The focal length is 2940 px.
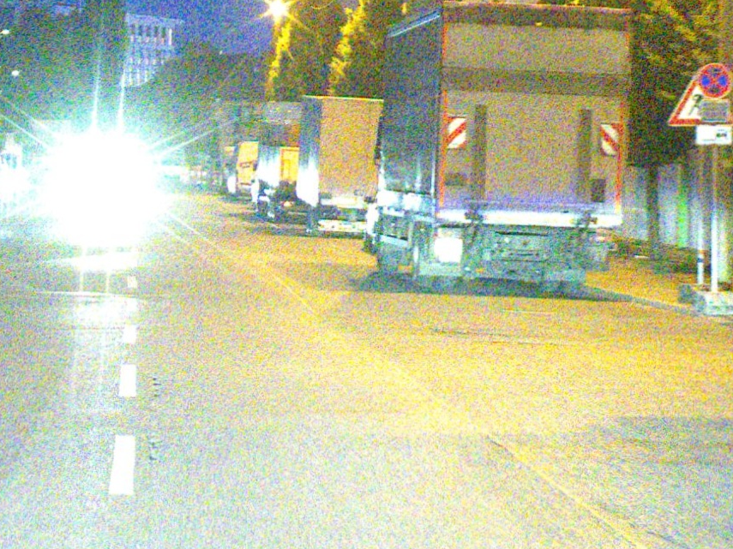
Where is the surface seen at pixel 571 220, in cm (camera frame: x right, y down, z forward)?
(274, -71, 3921)

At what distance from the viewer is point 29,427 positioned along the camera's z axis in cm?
1709

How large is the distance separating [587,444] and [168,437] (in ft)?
7.79

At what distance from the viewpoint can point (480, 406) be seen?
1899 cm

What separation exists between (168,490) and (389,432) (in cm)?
319

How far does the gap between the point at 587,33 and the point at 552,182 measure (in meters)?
2.03

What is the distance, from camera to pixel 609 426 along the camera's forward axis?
59.1ft

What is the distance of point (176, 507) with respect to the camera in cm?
1340

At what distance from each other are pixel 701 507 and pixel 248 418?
4758 mm

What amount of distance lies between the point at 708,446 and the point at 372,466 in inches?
93.4

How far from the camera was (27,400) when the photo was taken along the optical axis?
19.1 m

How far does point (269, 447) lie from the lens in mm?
16289

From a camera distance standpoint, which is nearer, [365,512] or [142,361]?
[365,512]

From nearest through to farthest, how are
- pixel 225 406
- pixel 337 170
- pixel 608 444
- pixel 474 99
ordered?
pixel 608 444 → pixel 225 406 → pixel 474 99 → pixel 337 170

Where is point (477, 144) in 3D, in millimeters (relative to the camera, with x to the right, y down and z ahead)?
(1476, -1717, 38988)

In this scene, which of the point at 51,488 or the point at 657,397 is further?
the point at 657,397

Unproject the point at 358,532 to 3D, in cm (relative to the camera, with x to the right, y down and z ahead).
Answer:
(-3, 111, 1274)

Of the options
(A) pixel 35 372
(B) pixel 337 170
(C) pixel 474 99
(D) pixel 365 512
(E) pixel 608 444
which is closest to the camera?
(D) pixel 365 512

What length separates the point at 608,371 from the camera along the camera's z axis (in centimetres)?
2280

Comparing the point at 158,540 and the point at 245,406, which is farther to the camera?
the point at 245,406

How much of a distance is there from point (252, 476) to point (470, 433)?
290cm

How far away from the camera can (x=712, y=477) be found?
1511 cm

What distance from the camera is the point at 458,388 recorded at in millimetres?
20560
